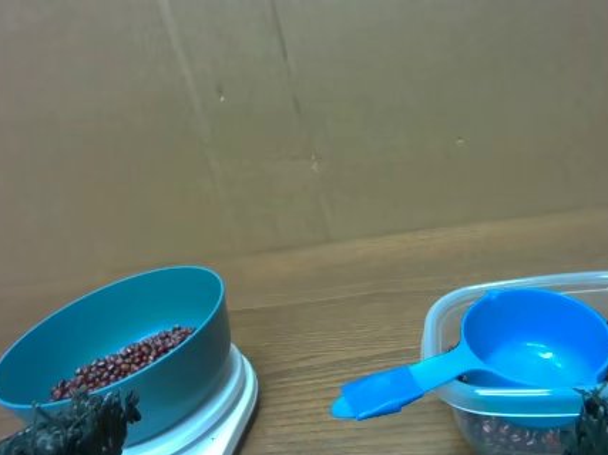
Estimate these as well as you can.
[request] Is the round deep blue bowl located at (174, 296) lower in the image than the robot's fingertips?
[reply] no
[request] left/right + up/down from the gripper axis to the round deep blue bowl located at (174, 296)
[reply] left: 0.164m and down: 0.139m
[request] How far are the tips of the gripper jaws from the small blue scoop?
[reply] 0.257m
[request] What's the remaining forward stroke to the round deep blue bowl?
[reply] 0.293m
